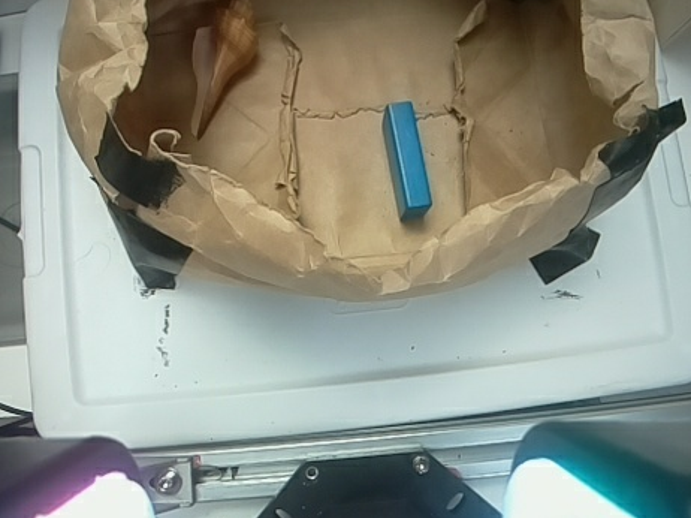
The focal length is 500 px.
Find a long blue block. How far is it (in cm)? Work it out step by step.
Location: (409, 156)
Opposite edges: (395, 102), (417, 218)
Size in the image = sqrt((417 - 395)^2 + (218 - 102)^2) = 118 px
Real size: about 6.6 cm
Depth = focal length * real size / size in the image = 500 * 6.6 / 118 = 28.0 cm
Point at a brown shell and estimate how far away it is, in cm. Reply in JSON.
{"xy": [219, 54], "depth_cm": 28.5}
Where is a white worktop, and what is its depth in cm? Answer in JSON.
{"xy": [350, 355], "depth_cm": 28.6}
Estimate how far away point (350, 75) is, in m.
0.303
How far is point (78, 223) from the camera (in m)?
0.299
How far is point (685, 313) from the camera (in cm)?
28.4
